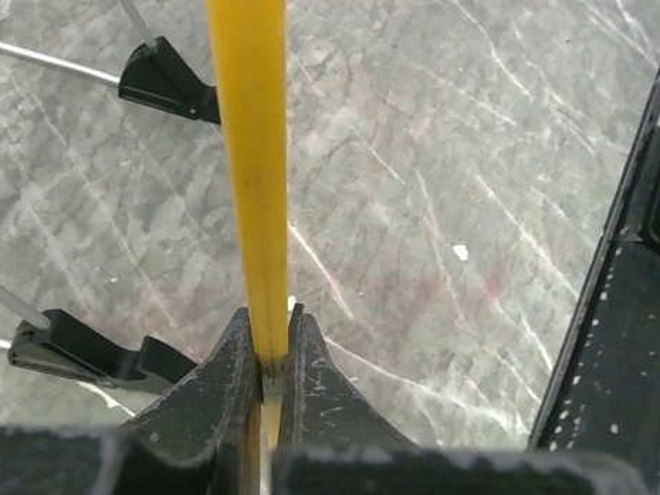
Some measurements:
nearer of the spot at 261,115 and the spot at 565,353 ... the spot at 261,115
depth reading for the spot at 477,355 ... 31.4 cm
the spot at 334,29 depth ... 39.9 cm
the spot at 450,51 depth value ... 42.4 cm
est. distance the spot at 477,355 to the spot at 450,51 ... 21.9 cm
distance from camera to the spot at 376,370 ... 29.2 cm
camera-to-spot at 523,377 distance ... 31.7 cm
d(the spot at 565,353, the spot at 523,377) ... 3.3 cm
